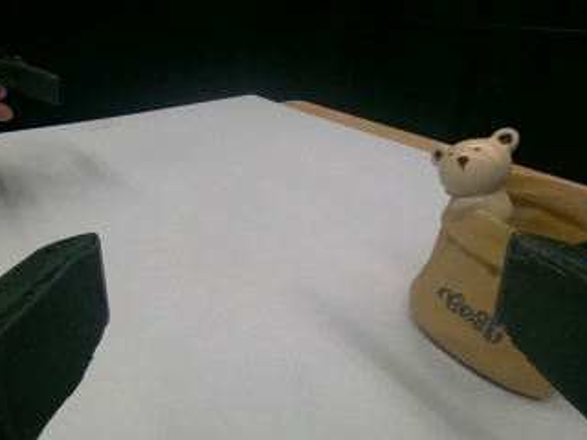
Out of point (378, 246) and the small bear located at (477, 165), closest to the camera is the small bear located at (477, 165).
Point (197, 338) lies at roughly 20.5cm from the camera.
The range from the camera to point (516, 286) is 8.4cm.
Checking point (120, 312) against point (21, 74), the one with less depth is point (120, 312).
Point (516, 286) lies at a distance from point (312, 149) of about 39.1cm.
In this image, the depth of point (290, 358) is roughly 19.8cm.
